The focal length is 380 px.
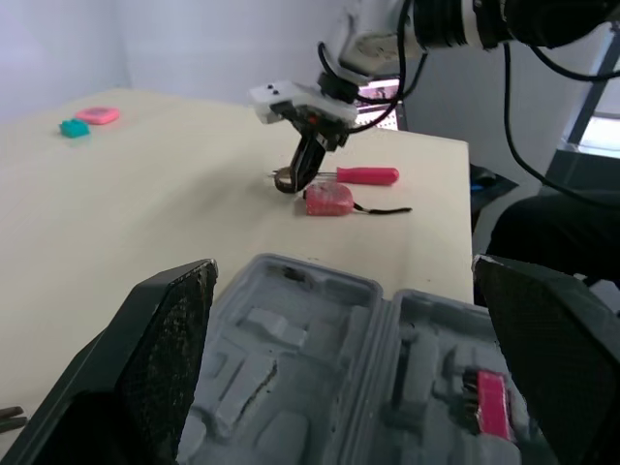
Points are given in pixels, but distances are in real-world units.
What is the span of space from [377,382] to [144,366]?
0.21 m

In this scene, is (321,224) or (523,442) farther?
(321,224)

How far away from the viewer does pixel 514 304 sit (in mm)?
85

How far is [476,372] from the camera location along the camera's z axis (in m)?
0.26

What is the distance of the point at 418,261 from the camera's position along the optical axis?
1.271ft

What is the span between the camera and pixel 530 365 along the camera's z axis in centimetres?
7.9

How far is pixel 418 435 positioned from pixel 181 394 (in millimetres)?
192

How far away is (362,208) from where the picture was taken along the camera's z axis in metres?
0.46

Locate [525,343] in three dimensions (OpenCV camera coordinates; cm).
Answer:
(4.5, 2.3, 8.0)

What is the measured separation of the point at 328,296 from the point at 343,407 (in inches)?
4.32

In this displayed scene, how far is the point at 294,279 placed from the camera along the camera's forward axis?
0.34m

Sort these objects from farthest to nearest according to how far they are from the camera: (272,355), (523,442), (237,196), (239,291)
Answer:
1. (237,196)
2. (239,291)
3. (272,355)
4. (523,442)

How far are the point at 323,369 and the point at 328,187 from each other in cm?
25.5

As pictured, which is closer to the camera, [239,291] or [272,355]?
[272,355]

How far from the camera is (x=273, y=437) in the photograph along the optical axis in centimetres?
22.1

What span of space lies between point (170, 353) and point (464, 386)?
22.9cm

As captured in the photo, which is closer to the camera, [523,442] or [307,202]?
[523,442]

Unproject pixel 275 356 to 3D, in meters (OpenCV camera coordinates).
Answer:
(-0.026, 0.086, 0.267)

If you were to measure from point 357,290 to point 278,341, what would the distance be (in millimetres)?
80

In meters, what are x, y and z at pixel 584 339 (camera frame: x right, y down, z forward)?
(0.045, 0.018, 0.063)

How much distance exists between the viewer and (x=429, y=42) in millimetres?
330

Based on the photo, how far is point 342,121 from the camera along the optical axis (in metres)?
0.40

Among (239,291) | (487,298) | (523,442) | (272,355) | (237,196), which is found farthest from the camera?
(237,196)
